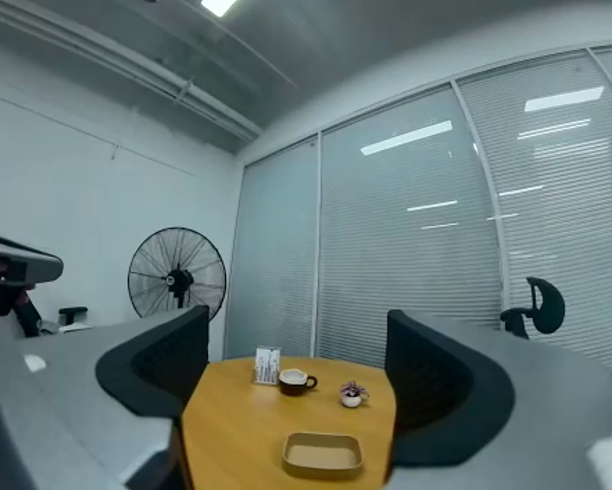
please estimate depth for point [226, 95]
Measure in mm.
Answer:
2049 millimeters
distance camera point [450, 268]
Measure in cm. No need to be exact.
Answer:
94 centimeters
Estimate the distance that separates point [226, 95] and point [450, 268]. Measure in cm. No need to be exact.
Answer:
278 centimeters
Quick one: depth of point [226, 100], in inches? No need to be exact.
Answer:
81 inches
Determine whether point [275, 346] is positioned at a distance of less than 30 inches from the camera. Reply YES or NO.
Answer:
NO
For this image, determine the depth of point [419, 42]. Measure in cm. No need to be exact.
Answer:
104 centimeters
